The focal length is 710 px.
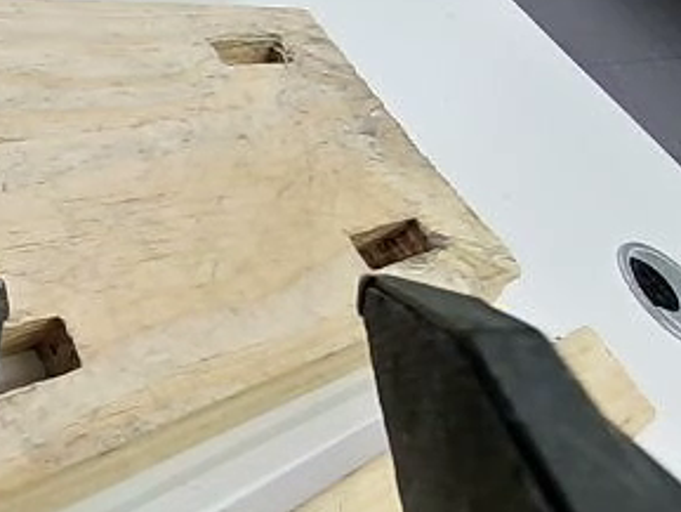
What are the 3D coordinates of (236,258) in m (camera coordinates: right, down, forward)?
(-0.027, 0.001, 0.184)

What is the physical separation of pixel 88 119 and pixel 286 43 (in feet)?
0.35

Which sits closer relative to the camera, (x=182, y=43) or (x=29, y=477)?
(x=29, y=477)

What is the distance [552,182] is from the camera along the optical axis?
377 mm

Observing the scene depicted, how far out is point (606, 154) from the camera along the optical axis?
1.413 ft

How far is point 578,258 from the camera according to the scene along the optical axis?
1.123 feet

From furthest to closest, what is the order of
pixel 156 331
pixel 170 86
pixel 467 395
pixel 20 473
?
pixel 170 86
pixel 156 331
pixel 20 473
pixel 467 395

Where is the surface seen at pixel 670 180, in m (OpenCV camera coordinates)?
(0.181, -0.043, 0.452)

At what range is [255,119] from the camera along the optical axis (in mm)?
229

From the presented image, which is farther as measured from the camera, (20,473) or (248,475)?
(248,475)

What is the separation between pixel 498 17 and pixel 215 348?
38.4 centimetres

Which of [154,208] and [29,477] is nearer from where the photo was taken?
[29,477]

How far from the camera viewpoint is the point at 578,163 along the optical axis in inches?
15.97

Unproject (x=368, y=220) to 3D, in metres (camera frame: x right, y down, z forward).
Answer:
(0.008, -0.011, 0.228)

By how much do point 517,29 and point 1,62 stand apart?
37.8 centimetres

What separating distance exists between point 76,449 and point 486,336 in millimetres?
86

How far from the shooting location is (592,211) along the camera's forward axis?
378mm

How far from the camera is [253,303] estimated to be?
0.584 ft

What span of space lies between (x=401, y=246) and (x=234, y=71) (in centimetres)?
8.0

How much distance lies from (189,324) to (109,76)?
0.09 metres

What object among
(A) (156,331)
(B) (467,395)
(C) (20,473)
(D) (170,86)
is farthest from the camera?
(D) (170,86)

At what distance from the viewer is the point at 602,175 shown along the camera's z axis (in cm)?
41.0

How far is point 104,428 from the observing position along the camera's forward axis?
5.26 inches
